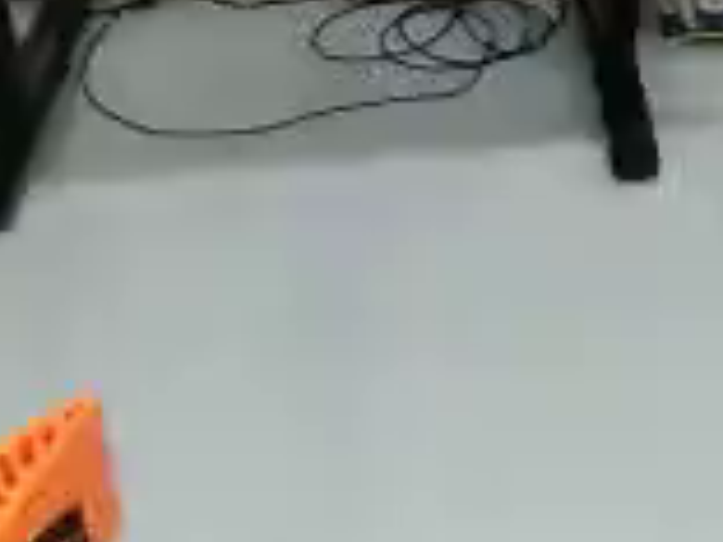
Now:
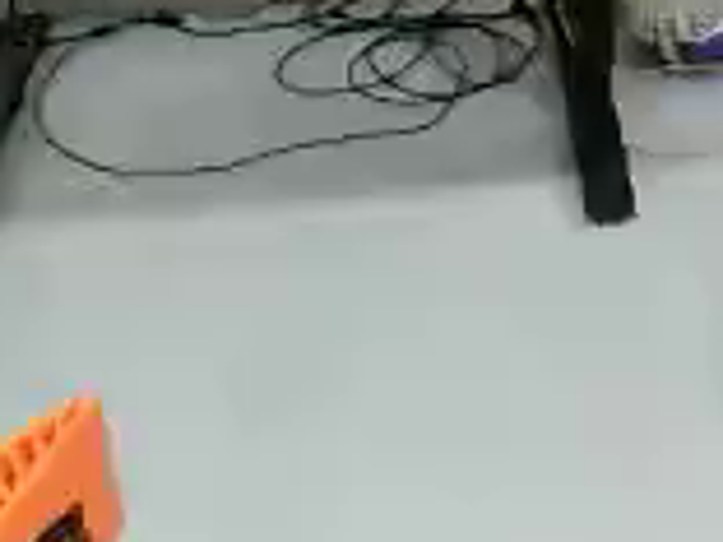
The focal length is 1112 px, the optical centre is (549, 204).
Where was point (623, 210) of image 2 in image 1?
[648, 168]
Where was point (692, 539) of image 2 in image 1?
[721, 469]
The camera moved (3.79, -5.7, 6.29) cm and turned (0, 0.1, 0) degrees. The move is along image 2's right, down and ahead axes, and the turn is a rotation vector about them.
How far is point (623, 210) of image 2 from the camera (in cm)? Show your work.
Same point in image 1: (648, 168)
Lens distortion: small
Corrected for the turn = (648, 168) rotated by (0, -0.1, 0) degrees = (646, 168)
Shift in y = 168 - 210 = -42 px
Pixels from centre = 168 - 204 = -36 px
Depth = (focal length * move down - pixels from centre * move ahead) / shift = (1112 * (-5.7) - (-36) * 6.29) / (-42) = (-6338.4 - (-226.44)) / (-42) = -6111.96 / (-42) = 145.5 cm
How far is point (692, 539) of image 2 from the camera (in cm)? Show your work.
Same point in image 1: (721, 469)
Lens distortion: small
Corrected for the turn = (721, 469) rotated by (0, -0.1, 0) degrees = (719, 469)
Shift in y = 469 - 539 = -70 px
Pixels from centre = 469 - 204 = 265 px
Depth = (focal length * move down - pixels from centre * move ahead) / shift = (1112 * (-5.7) - 265 * 6.29) / (-70) = (-6338.4 - 1666.85) / (-70) = -8005.25 / (-70) = 114.4 cm
